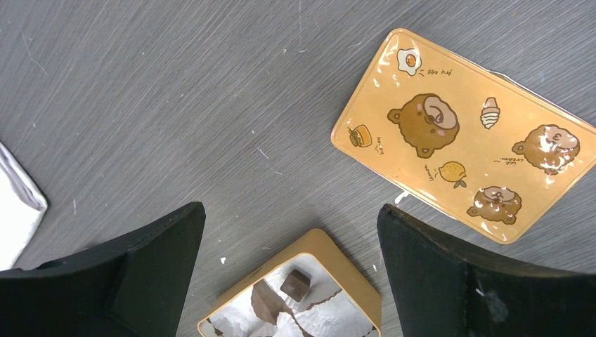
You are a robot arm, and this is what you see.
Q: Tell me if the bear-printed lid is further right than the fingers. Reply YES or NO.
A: YES
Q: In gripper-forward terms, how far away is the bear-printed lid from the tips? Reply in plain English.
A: For the fingertips to be even with the bear-printed lid, the arm must advance 10.3 centimeters.
